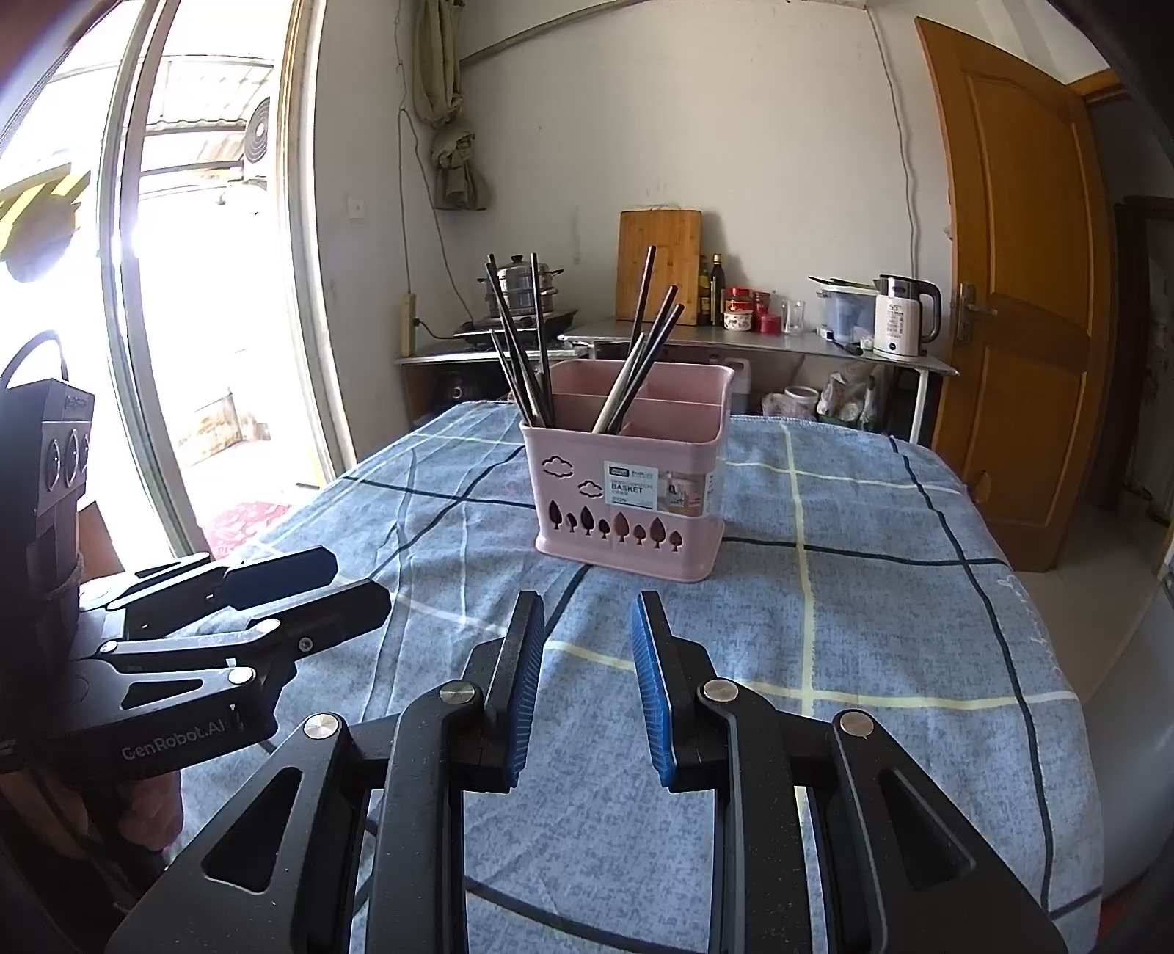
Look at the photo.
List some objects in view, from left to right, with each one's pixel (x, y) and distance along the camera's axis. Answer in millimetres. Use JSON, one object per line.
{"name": "pink plastic basket", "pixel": [644, 499], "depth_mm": 315}
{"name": "wooden cutting board", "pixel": [676, 234], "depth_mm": 1410}
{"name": "dark glass bottle", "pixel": [704, 315], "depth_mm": 1505}
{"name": "dark glass bottle", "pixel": [717, 289], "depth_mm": 1455}
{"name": "clear drinking glass", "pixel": [795, 310], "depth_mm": 1316}
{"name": "clear plastic container", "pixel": [850, 315], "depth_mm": 1181}
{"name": "white electric kettle", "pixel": [898, 335], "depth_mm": 962}

